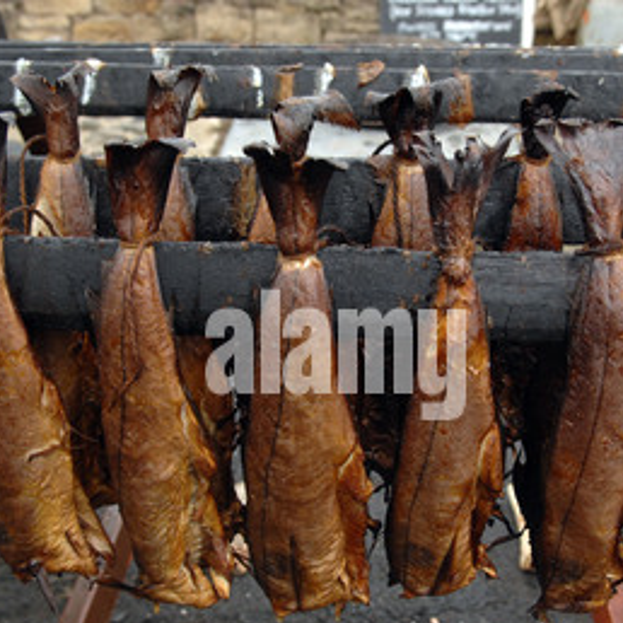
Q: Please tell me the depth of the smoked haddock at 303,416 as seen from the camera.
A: That's 61 cm.
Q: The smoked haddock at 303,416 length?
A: Roughly 30 cm.
